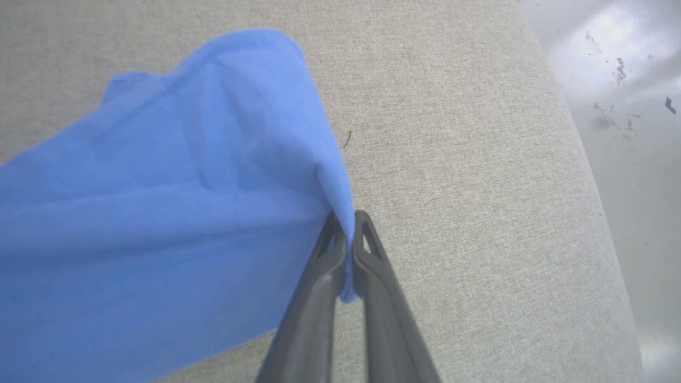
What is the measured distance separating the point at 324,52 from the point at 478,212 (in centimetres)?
14.4

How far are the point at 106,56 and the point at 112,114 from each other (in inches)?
1.57

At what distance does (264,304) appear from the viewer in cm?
13.2

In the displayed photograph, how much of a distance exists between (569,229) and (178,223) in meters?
0.251

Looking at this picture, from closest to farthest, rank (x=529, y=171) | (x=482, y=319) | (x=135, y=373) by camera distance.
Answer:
(x=135, y=373)
(x=482, y=319)
(x=529, y=171)

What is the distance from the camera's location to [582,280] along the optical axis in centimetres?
18.4

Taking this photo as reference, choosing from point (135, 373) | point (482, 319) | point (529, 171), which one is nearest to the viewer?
point (135, 373)

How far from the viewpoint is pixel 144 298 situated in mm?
123

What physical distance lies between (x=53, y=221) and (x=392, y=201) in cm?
16.8

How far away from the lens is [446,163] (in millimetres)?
177

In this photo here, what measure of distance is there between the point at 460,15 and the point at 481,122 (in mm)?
96

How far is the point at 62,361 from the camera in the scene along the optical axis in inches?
4.35

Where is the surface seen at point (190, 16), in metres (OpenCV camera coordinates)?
(-0.093, -0.108, 0.163)

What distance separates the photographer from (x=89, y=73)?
141mm

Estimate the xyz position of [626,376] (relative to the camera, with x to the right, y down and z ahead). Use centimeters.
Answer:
(19.5, 12.6, 17.2)

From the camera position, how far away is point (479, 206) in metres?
0.176

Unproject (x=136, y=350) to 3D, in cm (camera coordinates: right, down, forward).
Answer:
(-9.3, 7.2, 11.8)

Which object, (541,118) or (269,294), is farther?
(541,118)

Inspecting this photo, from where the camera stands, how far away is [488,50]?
0.213 m

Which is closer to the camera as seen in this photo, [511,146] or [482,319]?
[482,319]

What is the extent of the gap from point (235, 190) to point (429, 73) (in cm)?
15.4

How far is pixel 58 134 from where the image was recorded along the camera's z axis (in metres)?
0.127

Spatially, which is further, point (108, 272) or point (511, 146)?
point (511, 146)
